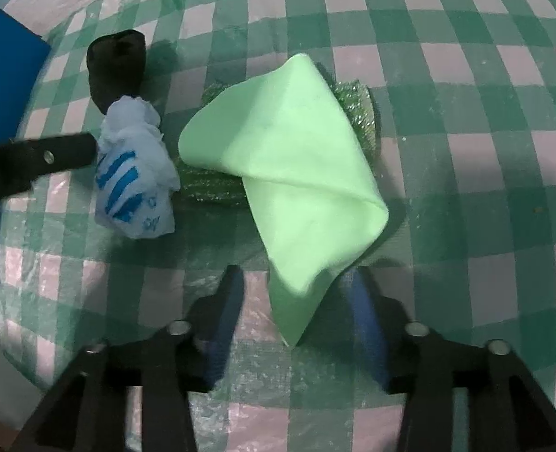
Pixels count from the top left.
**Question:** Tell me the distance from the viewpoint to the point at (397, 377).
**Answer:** About 6.5 cm.

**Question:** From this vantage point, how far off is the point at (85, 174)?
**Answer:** About 18.9 cm.

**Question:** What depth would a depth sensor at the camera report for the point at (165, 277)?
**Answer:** About 15.9 cm.

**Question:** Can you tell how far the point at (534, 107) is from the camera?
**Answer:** About 11.8 cm.

